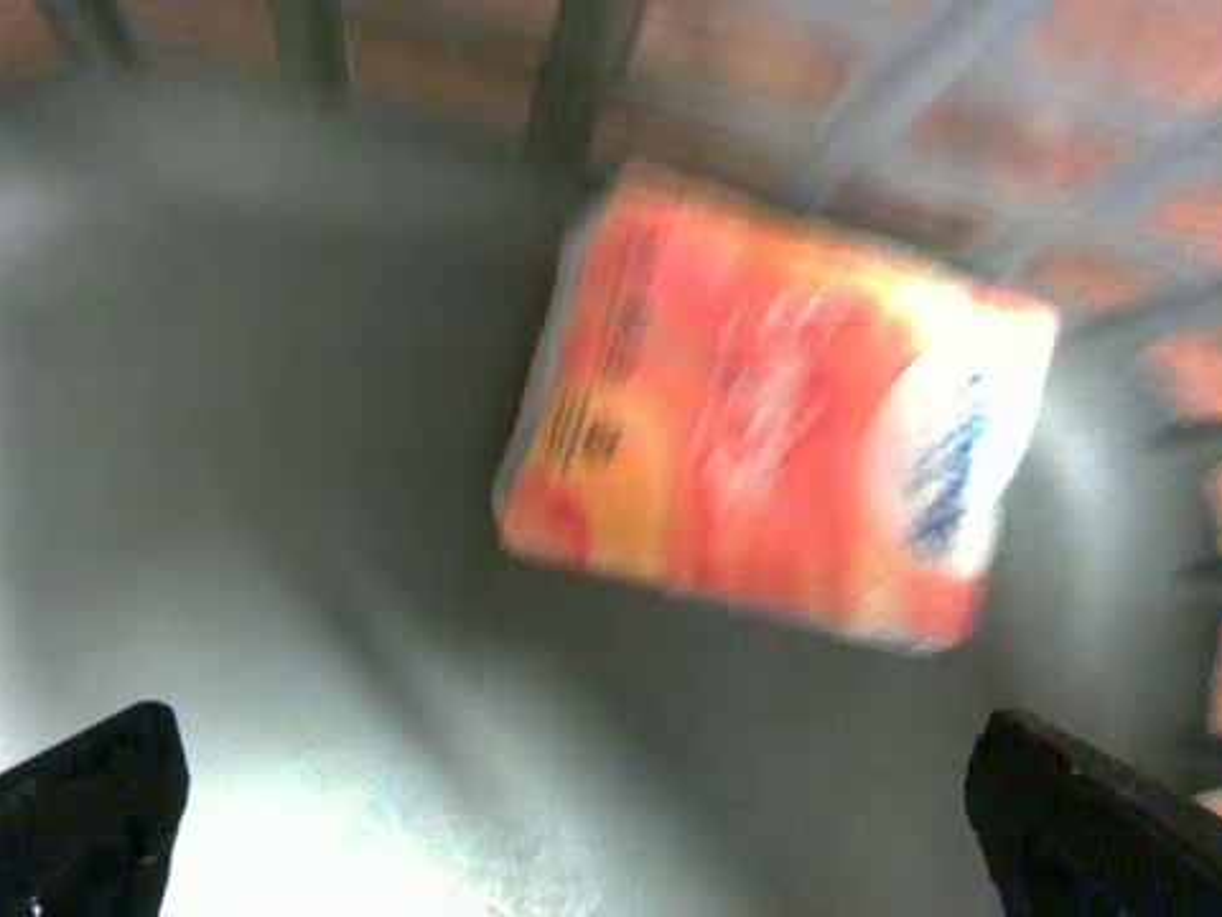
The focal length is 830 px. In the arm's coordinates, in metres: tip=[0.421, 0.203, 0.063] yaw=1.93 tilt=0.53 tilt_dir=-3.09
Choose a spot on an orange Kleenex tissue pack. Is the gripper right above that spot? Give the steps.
Orange Kleenex tissue pack: at (787, 380)
Spot straight below the gripper: (522, 681)
Gap right in the image ≈ 0.033 m
Gap up in the image ≈ 0.045 m
Image right, in the arm's axes = (cos(yaw), sin(yaw)) = (cos(1.93), sin(1.93)) = (-0.352, 0.936)
Image up, in the arm's axes = (-sin(yaw), cos(yaw)) = (-0.936, -0.352)
Move = gap right * image right + gap up * image up = 0.033 * (-0.352, 0.936) + 0.045 * (-0.936, -0.352) = (-0.054, 0.015) m
New position = tip + move = (0.421, 0.203) + (-0.054, 0.015) = (0.367, 0.218) m
Distance to move = sqrt((-0.054)^2 + 0.015^2) = 0.056 m
Lined up (within 0.02 m)? 0.056 >= 0.02, so no
